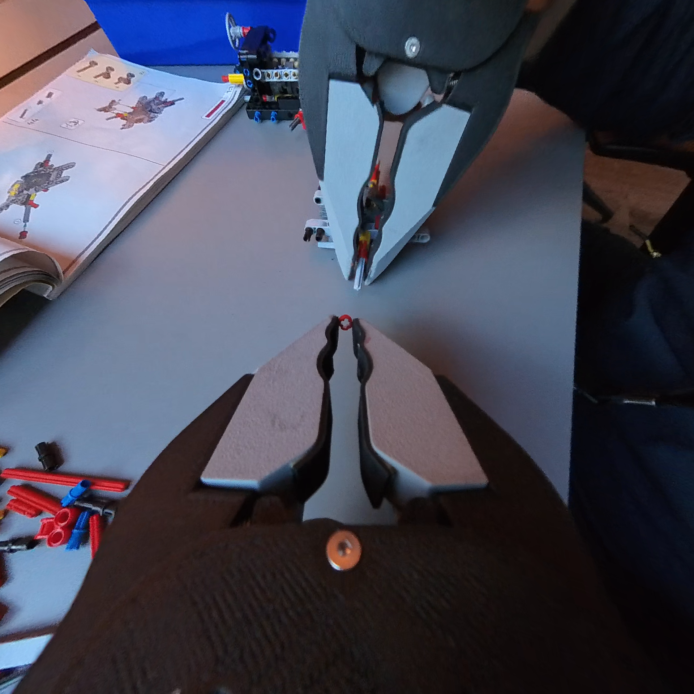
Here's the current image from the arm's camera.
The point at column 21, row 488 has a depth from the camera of 146 mm.
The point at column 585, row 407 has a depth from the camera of 225 mm.
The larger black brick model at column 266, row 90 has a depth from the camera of 281 mm.
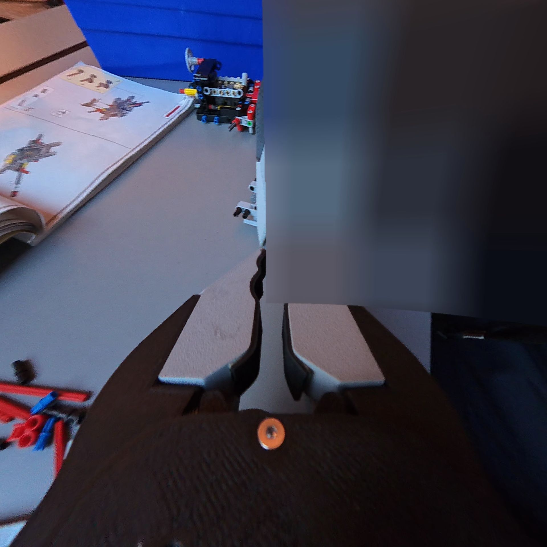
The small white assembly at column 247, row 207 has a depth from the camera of 214 mm.
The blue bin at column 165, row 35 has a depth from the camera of 304 mm.
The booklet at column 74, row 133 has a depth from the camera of 264 mm.
